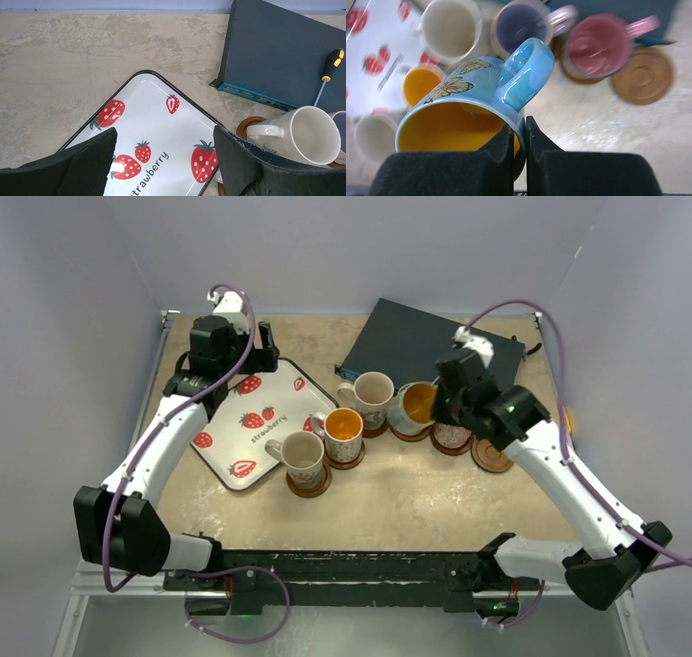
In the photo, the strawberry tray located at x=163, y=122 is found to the left of the gripper.
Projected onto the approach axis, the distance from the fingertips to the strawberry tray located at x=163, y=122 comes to 13.9 cm.
